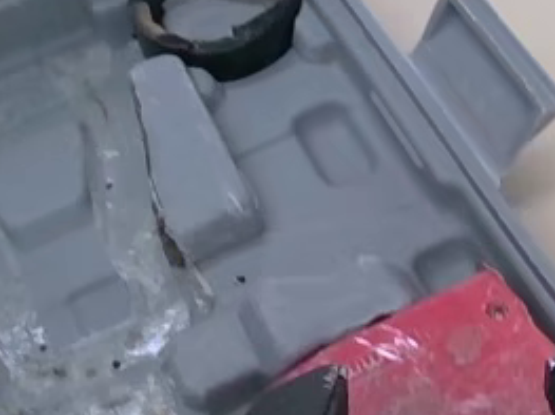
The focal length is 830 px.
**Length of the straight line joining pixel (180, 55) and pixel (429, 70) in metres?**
0.062

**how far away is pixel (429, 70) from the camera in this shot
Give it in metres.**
0.194

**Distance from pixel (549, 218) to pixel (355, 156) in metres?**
0.048

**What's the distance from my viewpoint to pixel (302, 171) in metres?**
0.194

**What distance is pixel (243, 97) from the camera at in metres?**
0.211

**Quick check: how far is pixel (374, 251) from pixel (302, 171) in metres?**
0.029

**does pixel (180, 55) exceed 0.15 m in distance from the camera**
Yes.

